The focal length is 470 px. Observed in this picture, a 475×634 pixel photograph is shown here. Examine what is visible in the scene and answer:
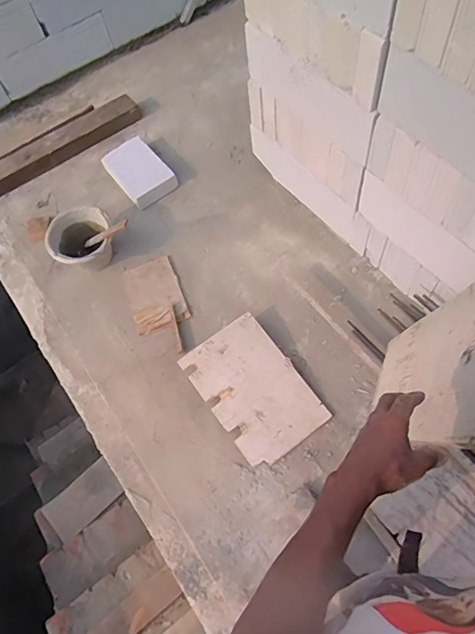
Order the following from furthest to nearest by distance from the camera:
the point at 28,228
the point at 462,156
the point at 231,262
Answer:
the point at 28,228 → the point at 231,262 → the point at 462,156

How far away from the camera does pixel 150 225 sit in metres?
2.036

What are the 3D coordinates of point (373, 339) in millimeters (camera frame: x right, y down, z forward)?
(455, 77, 1579)

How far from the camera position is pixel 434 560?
47.21 inches

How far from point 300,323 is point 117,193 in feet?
3.312

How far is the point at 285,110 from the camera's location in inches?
65.42

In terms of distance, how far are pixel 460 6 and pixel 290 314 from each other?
0.966m

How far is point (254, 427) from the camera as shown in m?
1.478

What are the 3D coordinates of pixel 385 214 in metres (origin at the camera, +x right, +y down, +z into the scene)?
(0.465, -0.323, 1.477)

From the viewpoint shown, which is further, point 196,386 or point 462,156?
point 196,386

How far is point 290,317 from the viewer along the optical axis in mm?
1655

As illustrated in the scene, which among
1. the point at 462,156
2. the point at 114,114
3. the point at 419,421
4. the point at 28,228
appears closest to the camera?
the point at 419,421

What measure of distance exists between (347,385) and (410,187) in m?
0.628

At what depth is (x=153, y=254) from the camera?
1.995 metres

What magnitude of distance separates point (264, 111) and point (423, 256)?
84.0cm

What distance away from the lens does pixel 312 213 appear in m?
1.862

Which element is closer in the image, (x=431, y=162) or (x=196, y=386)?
(x=431, y=162)

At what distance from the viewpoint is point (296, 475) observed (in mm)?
1415

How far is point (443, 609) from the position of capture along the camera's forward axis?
0.313 m

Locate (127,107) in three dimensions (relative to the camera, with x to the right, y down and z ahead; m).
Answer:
(-0.506, -0.963, 2.162)

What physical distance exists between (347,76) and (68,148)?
137.1 centimetres

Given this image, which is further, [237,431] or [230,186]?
[230,186]

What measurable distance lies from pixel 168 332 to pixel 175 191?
2.285 ft
